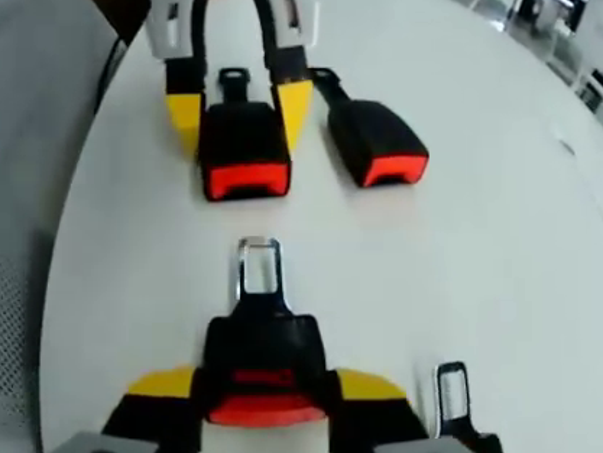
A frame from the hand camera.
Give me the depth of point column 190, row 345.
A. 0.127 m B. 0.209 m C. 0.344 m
A.

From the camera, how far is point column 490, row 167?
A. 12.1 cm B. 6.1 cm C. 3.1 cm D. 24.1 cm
D.

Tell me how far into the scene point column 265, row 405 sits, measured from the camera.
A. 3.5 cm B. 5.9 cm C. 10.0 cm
C.

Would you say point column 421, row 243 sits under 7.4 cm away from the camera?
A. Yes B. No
B.

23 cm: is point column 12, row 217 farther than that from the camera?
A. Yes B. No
B.

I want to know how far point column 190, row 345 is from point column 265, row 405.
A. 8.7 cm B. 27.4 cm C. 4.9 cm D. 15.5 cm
C.

